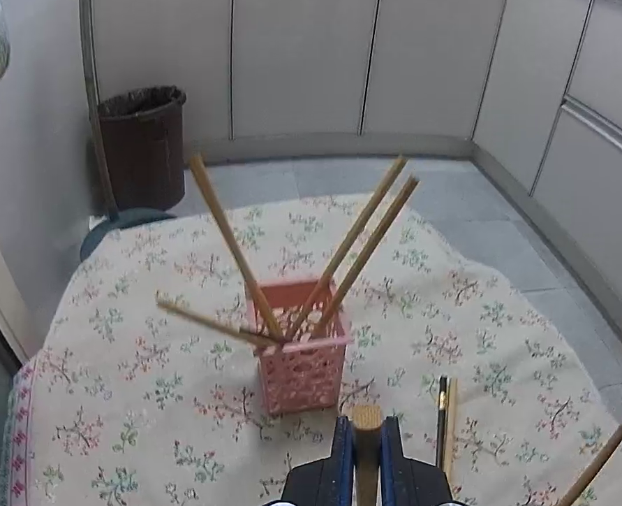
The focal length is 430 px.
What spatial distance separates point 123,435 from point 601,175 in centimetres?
103.1

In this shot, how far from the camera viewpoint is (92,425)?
1.161 ft

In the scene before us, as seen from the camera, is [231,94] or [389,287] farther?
[231,94]

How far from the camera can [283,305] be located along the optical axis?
1.240 feet

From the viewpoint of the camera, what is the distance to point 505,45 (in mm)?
1139

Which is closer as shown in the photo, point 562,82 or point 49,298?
point 49,298

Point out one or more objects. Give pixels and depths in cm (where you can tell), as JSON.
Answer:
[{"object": "dark waste bin", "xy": [144, 145], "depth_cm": 98.1}, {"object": "wooden chopstick", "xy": [367, 497]}, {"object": "floral tablecloth", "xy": [126, 428], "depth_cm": 35.5}, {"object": "pink perforated basket", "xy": [301, 366], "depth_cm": 33.8}]

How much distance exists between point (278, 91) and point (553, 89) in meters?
0.770

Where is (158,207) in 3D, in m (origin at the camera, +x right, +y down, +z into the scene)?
(-0.413, -0.133, 1.113)

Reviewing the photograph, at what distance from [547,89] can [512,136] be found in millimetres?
215

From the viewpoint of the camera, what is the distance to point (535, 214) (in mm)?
1116

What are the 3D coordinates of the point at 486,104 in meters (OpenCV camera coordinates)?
(0.559, -0.515, 1.295)

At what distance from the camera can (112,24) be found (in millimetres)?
990

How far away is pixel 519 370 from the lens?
41.2 centimetres

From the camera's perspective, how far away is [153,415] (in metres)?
0.367

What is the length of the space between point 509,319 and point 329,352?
0.268m

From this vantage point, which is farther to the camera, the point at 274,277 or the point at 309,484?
the point at 274,277

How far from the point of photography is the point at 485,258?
3.327 feet
